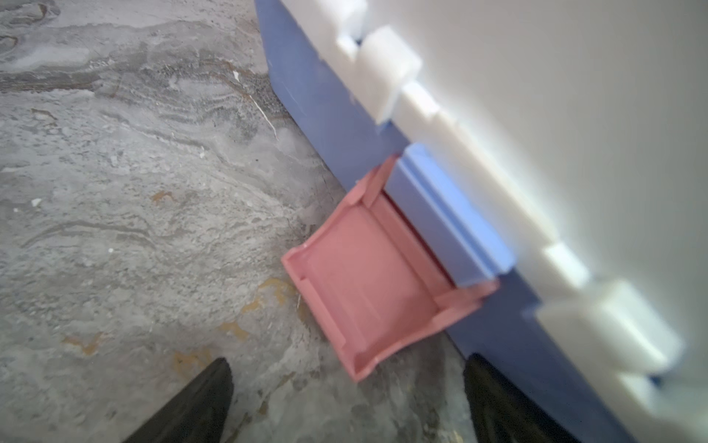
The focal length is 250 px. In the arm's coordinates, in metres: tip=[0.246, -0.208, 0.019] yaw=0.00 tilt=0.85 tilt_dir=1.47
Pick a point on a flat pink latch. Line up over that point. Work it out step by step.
Flat pink latch: at (368, 283)
Where the gripper would land: (345, 372)
Offset right in the picture ≈ 0.006 m
Offset up in the picture ≈ 0.027 m
Picture right, in the arm's axes = (cos(yaw), sin(yaw)) = (cos(0.00), sin(0.00)) = (1.000, 0.000)
Picture up, in the arm's axes = (-sin(yaw), cos(yaw)) = (0.000, 1.000)
Move = offset right × picture right + offset up × picture up = 0.006 × (1.000, 0.000) + 0.027 × (0.000, 1.000) = (0.006, 0.027) m
Target = tip + move = (0.246, -0.208) + (0.006, 0.027) = (0.252, -0.181) m
Length of the move = √(0.006² + 0.027²) = 0.028 m
Lined up before the move (within 0.02 m)? 0.028 ≥ 0.02, so no
